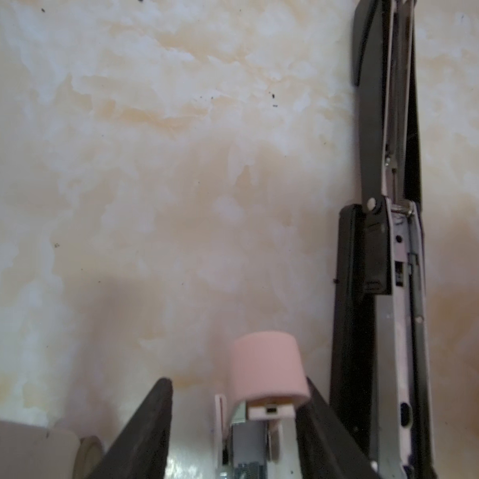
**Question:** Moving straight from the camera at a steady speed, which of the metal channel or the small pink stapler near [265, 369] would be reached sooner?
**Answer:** the small pink stapler

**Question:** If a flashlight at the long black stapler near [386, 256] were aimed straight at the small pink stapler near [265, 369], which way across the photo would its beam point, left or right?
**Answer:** left

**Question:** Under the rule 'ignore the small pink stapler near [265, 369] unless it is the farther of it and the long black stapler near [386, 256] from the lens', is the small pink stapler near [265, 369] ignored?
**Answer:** yes

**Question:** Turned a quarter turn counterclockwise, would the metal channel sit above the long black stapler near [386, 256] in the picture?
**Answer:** no

